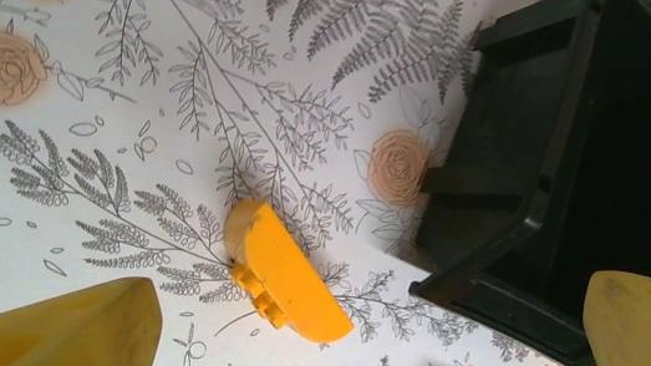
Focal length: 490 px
Question: Where would you grab the black bin at x=573, y=174, its right or left side, to pull it in toward the middle of the image?
Answer: Left

Question: If the camera turned toward the black bin at x=573, y=174 and badly overshot, from which edge of the view would the black bin at x=573, y=174 leave, left or right?
Answer: Left

